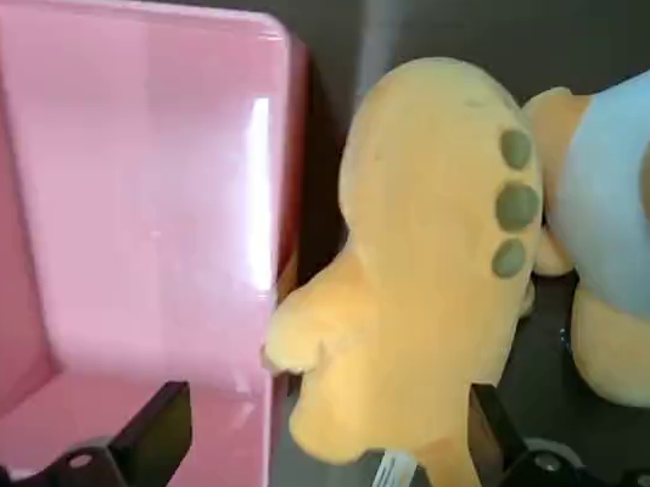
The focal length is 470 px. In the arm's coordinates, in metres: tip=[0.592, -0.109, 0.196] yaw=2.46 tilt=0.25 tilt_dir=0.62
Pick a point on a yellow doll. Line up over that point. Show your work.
Yellow doll: at (405, 323)
Where the gripper would land: (357, 270)
Offset right in the picture ≈ 0.026 m
Offset up in the picture ≈ -0.023 m
Picture right, in the arm's axes = (cos(yaw), sin(yaw)) = (cos(2.46), sin(2.46)) = (-0.777, 0.630)
Picture up, in the arm's axes = (-sin(yaw), cos(yaw)) = (-0.630, -0.777)
Move = offset right × picture right + offset up × picture up = 0.026 × (-0.777, 0.630) + (-0.023) × (-0.630, -0.777) = (-0.006, 0.034) m
Target = tip + move = (0.592, -0.109) + (-0.006, 0.034) = (0.586, -0.075) m
Length of the move = √((-0.006)² + 0.034²) = 0.035 m
Lined up already (within 0.02 m)? 0.035 ≥ 0.02, so no
